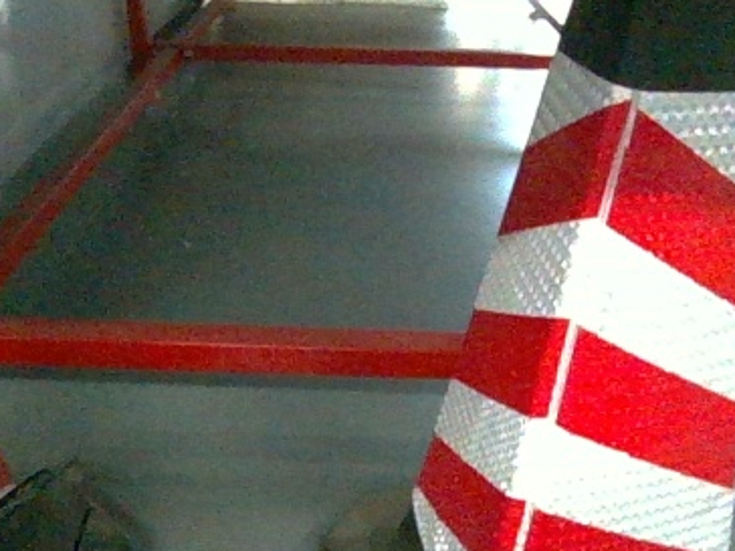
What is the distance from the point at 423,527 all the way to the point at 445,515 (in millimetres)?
53

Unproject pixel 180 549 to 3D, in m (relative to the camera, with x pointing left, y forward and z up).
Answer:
(0.187, 0.795, -0.275)

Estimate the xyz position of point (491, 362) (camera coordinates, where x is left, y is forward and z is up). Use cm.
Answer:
(-8.7, 57.7, -6.2)

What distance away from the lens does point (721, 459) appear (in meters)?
0.546

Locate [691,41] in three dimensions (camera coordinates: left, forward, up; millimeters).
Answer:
(-170, 441, 123)

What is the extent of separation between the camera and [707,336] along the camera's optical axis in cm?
50.6

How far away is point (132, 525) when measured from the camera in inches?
32.30

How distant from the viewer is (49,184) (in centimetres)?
126.2

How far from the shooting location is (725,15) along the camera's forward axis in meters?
0.440

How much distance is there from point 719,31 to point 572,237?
0.132m

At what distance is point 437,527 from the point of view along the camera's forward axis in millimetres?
659

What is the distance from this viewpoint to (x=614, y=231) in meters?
0.468

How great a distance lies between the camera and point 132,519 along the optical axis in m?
0.829

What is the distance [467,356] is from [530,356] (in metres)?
0.103

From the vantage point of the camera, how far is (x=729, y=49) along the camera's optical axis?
1.464ft
